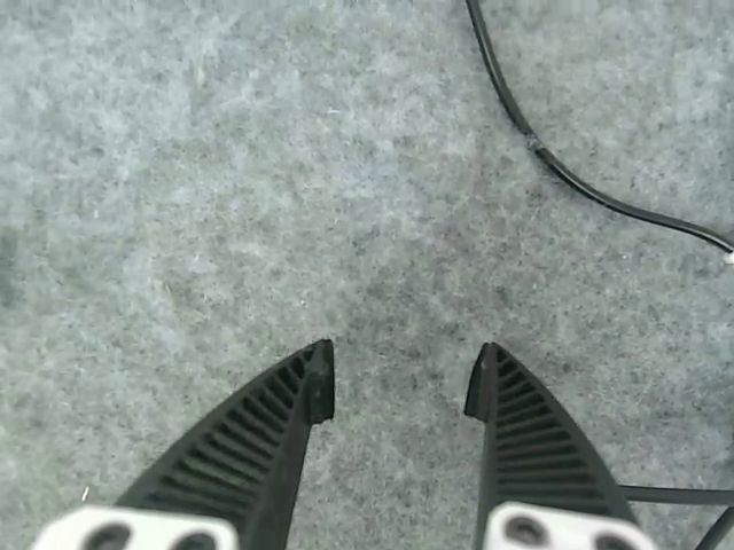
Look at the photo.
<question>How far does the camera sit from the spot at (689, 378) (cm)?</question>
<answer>Close to 16 cm.</answer>
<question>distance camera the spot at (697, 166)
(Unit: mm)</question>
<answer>166 mm from the camera.</answer>
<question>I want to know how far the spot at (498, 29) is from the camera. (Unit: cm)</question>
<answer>Maybe 17 cm.</answer>
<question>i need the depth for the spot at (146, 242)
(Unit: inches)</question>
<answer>It's roughly 6 in from the lens.</answer>
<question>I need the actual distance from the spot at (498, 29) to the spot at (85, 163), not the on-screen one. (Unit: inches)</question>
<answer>Close to 5 in.</answer>
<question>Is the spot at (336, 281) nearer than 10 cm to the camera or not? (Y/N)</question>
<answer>N</answer>
